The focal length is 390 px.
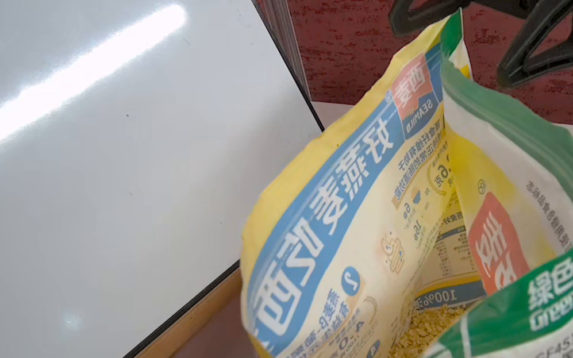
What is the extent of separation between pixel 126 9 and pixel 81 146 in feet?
0.420

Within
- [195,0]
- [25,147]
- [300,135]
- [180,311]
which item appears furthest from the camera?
[300,135]

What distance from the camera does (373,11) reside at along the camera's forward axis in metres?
0.720

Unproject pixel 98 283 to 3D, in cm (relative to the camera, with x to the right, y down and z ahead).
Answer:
(-15.5, 8.7, 38.8)

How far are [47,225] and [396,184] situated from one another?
0.307 metres

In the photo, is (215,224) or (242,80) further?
(242,80)

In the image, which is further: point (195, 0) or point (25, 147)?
point (195, 0)

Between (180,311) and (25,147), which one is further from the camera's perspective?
(180,311)

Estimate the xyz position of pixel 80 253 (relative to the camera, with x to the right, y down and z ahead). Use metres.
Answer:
(-0.167, 0.061, 0.385)

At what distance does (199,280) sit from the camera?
16.69 inches

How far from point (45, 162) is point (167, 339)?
173mm

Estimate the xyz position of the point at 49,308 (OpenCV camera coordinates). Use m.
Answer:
(-0.184, 0.101, 0.371)

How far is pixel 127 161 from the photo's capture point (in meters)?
0.409

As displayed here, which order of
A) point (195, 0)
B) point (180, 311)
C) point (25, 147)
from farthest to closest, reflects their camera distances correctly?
point (195, 0)
point (180, 311)
point (25, 147)

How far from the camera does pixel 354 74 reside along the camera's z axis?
821 mm

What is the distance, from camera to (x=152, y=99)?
425 mm

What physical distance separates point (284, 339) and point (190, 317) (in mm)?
287

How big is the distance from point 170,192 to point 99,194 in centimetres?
5.6

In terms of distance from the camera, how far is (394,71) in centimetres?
18.8

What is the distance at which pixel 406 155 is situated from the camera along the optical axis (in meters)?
0.198

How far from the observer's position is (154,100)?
426 mm

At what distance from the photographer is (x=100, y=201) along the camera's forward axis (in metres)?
0.396

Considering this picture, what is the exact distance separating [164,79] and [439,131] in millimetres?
308
